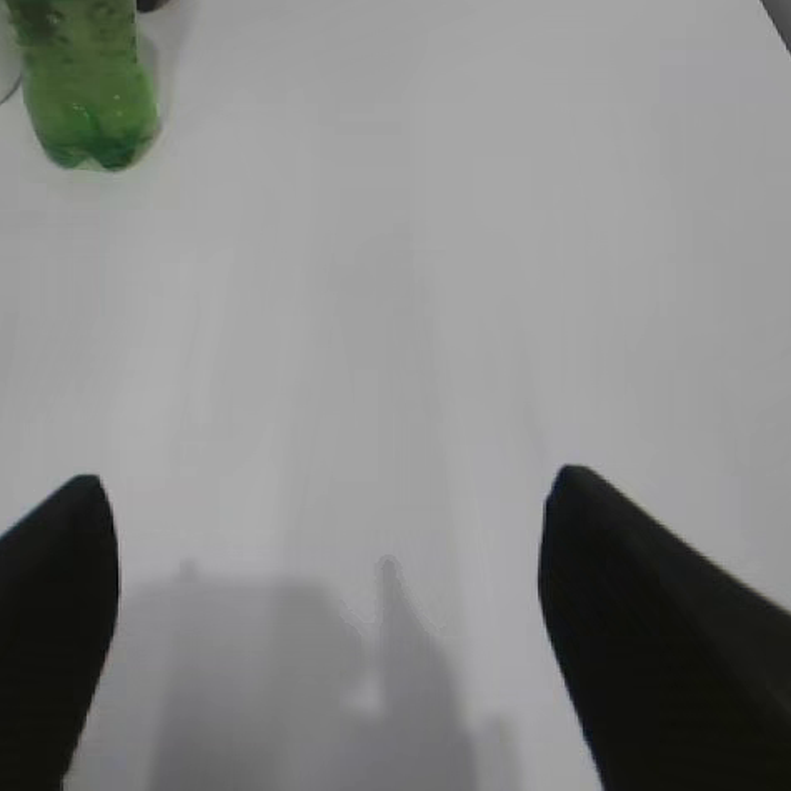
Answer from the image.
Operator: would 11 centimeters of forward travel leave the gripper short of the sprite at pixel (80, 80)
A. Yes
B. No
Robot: A. Yes
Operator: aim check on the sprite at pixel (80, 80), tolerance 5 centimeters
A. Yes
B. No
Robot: B. No
